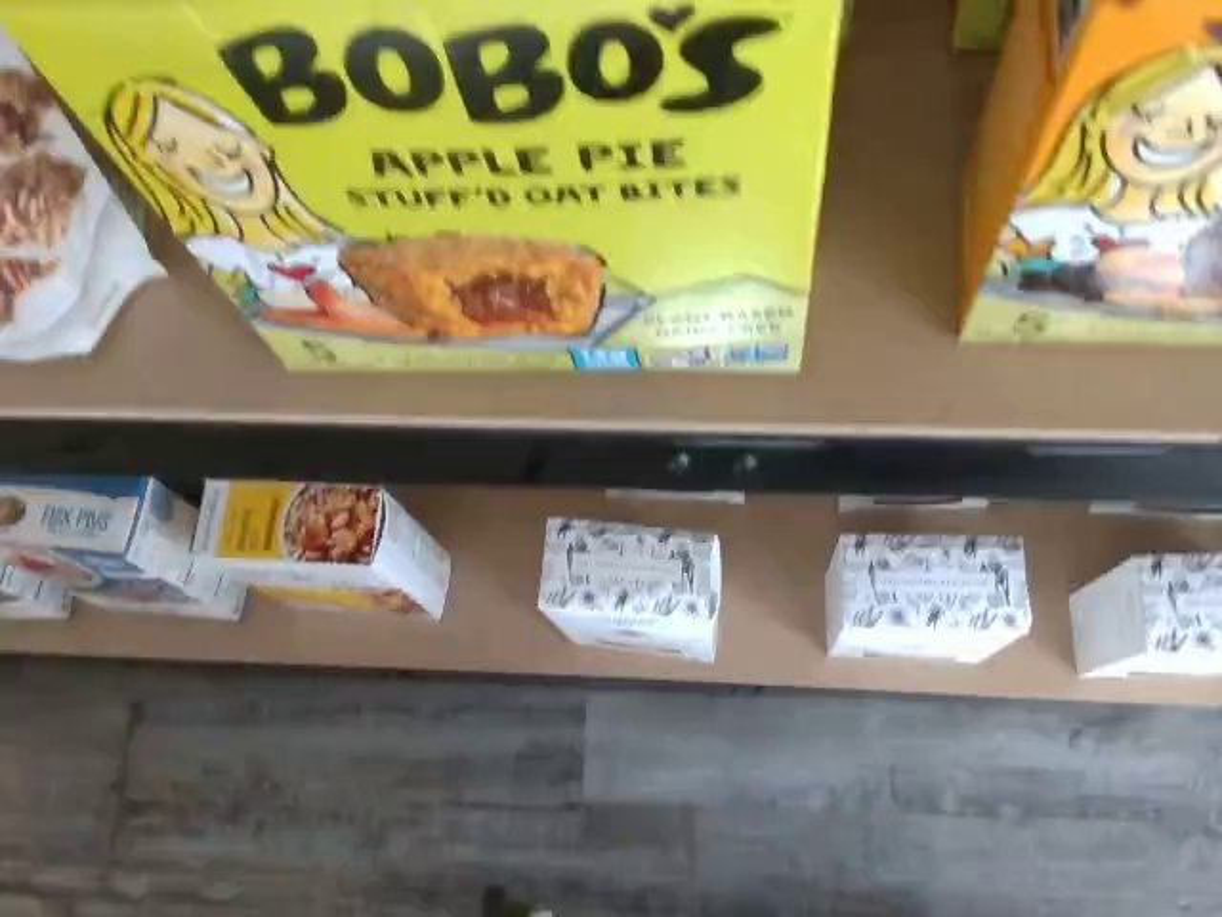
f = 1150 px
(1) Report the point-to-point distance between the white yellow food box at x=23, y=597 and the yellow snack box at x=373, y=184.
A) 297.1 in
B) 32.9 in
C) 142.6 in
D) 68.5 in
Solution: B
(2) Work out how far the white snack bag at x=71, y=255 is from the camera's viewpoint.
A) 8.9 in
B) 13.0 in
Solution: B
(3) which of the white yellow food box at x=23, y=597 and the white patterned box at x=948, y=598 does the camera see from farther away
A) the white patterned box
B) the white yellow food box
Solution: B
